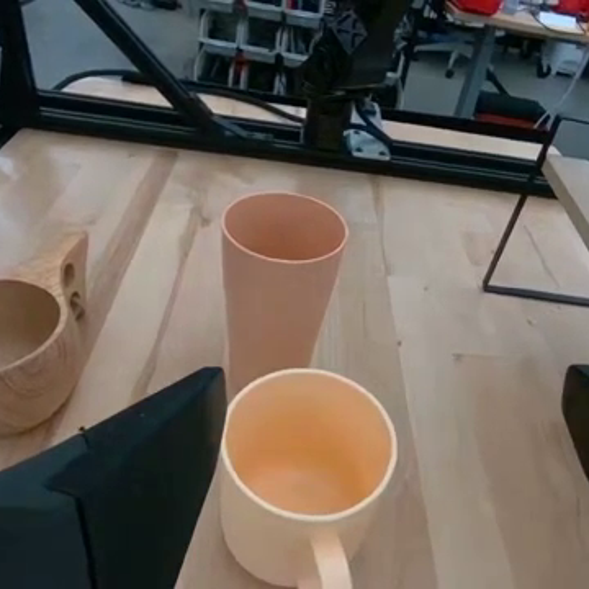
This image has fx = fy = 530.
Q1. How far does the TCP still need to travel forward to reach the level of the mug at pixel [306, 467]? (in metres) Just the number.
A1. 0.169

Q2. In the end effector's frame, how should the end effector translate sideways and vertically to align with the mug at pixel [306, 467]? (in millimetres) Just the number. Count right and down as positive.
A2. -33, 154

